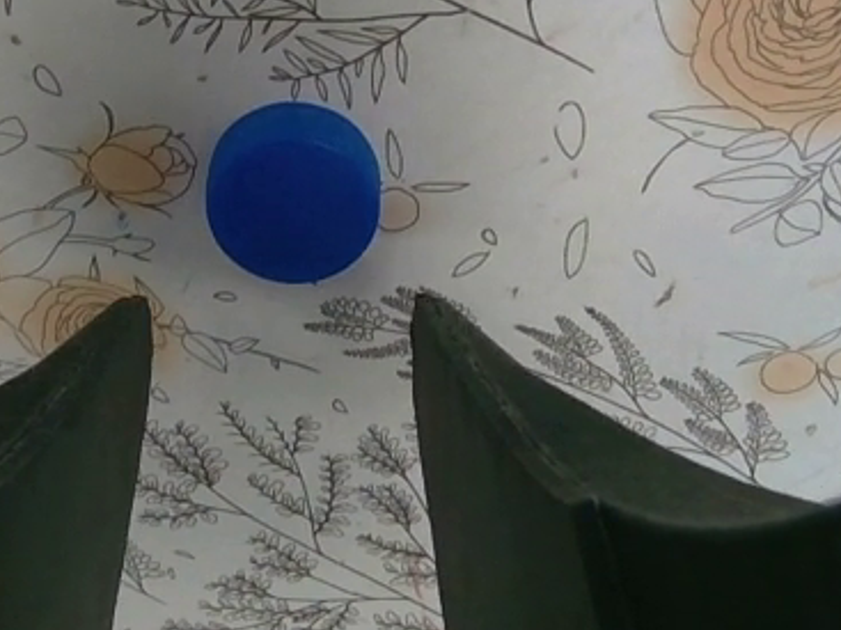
Measured along the approach axis, the fingertips are short of the plain blue cap by sixteen millimetres.
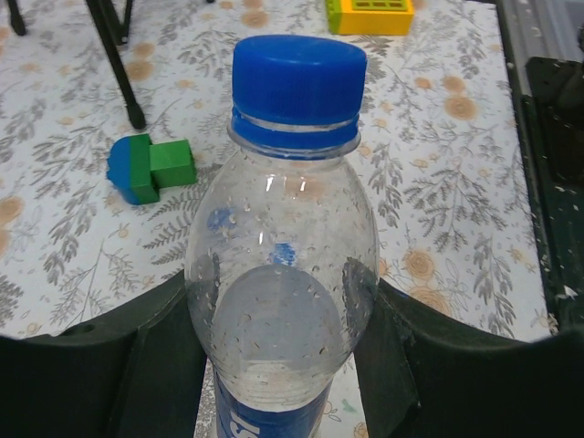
Measured along the approach axis, the fingertips are short of the green block at (173, 169) by one hundred seventy-eight millimetres.
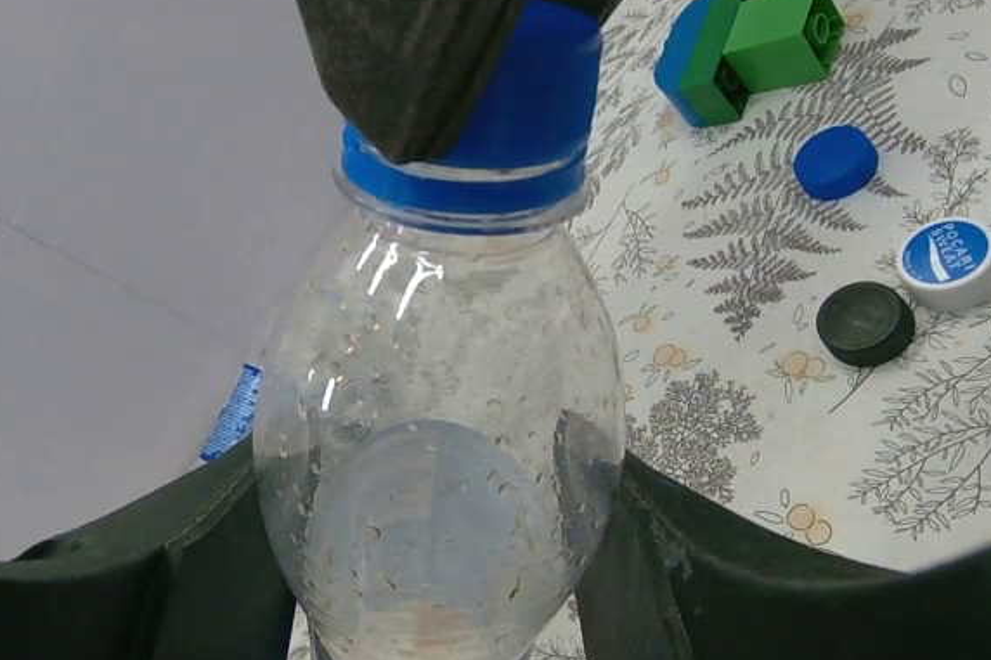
Measured along the approach axis, the fingertips are short of the black cap at (865, 324) by seventy-nine millimetres.
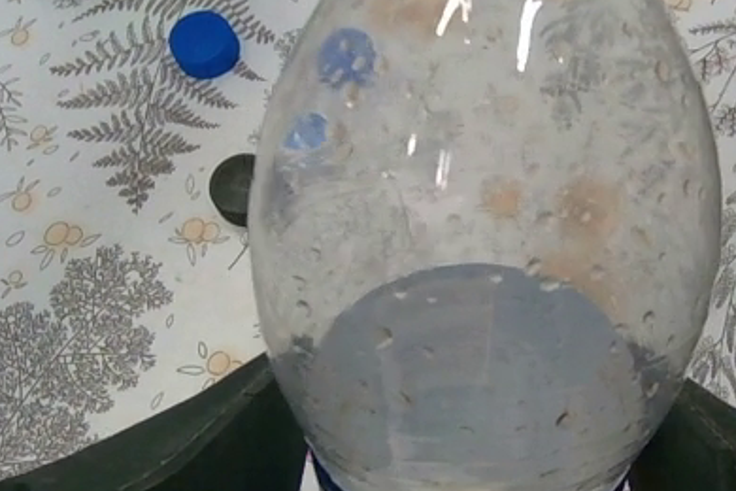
Measured along the approach axis, the fingertips are short of the blue cap at (204, 44) by two hundred twelve millimetres.
